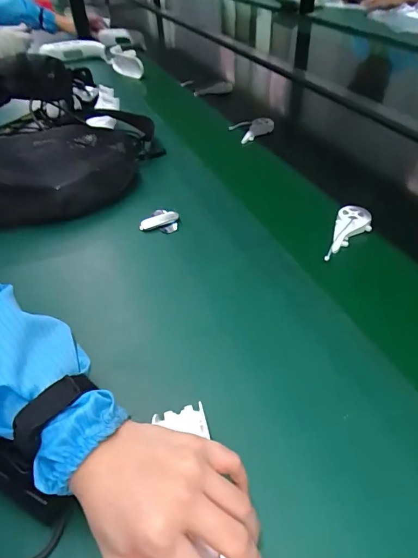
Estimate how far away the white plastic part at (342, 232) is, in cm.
51.2
